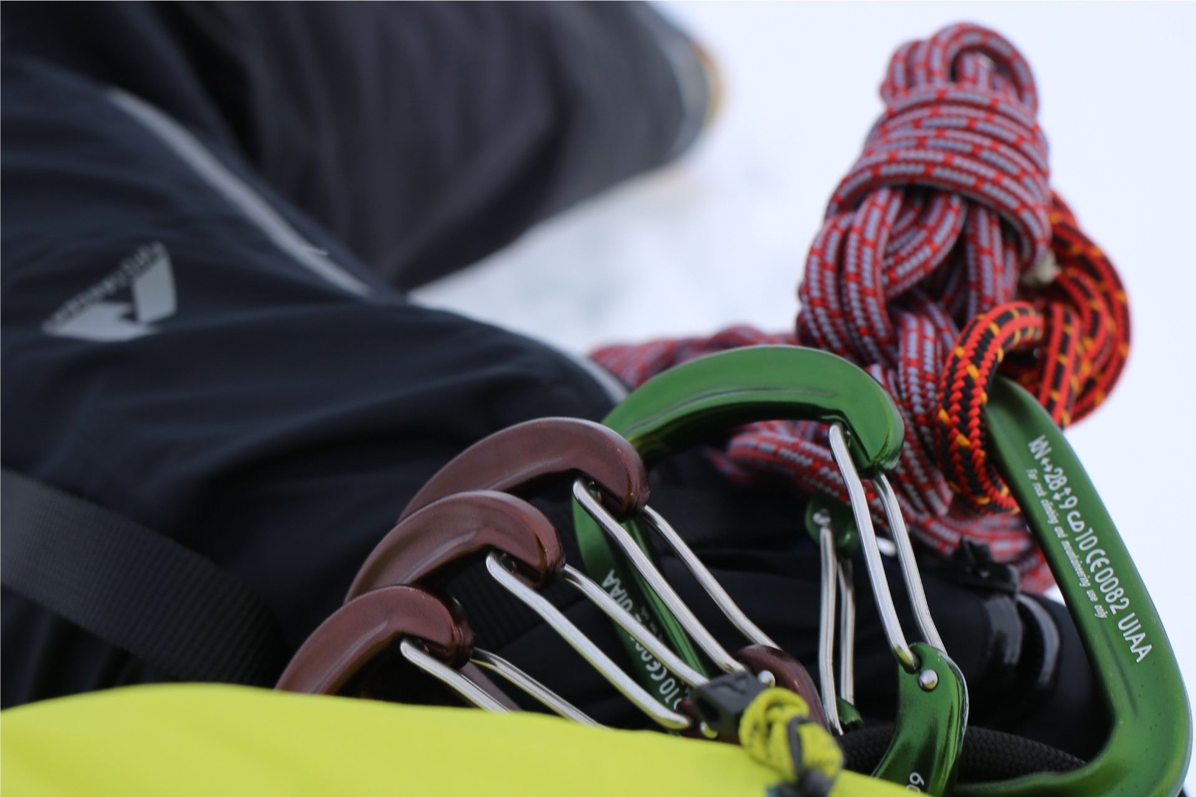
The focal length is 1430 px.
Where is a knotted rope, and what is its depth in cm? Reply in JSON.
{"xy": [942, 296], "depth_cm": 38.2}
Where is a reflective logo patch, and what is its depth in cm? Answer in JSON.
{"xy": [121, 314], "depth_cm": 43.3}
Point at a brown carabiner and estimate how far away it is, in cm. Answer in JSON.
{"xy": [544, 464], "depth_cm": 32.1}
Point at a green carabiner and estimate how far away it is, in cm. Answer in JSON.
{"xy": [720, 410], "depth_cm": 33.1}
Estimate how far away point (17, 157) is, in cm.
49.1
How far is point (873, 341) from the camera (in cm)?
36.3
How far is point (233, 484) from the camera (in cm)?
38.9
